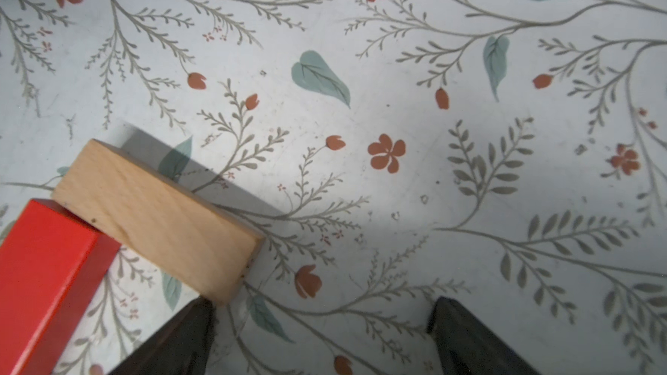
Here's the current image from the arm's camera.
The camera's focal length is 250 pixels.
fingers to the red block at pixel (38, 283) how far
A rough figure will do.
Approximately 99 mm.
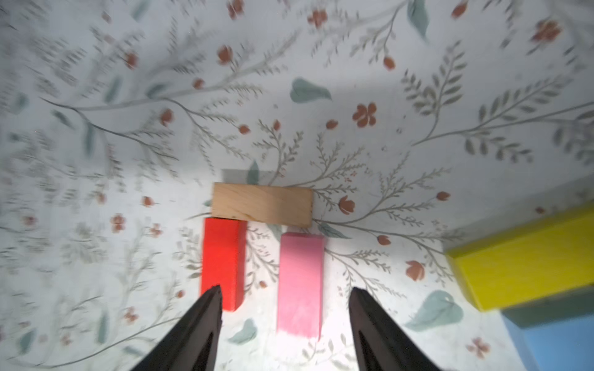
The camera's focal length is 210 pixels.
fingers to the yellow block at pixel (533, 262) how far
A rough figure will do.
Approximately 127 mm.
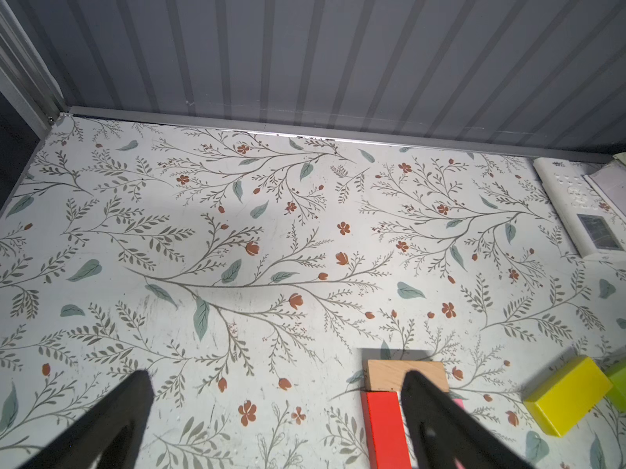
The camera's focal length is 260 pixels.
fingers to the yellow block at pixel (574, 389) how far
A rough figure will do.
Approximately 341 mm.
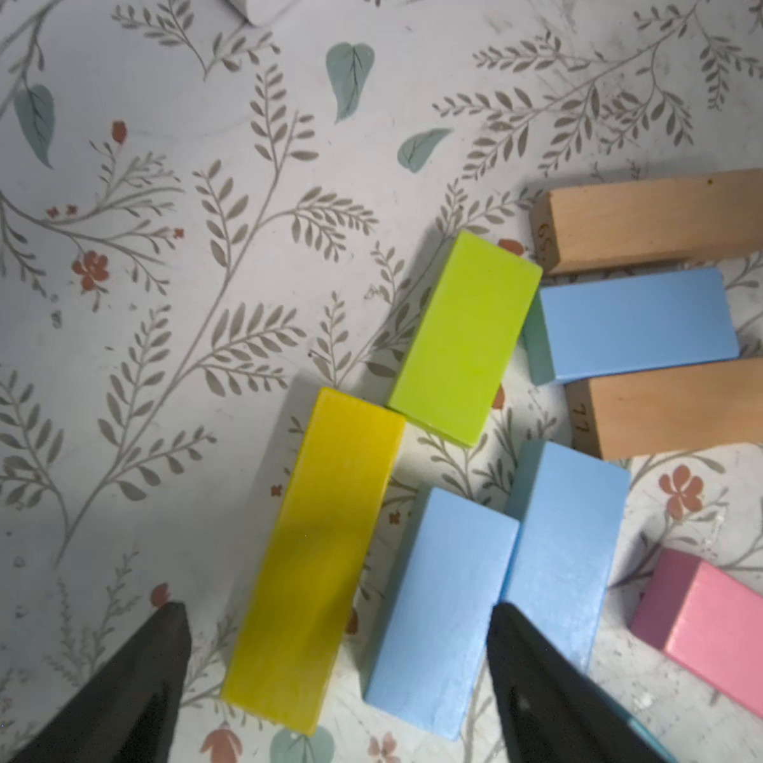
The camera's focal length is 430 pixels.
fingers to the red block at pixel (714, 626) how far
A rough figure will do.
Approximately 118 mm.
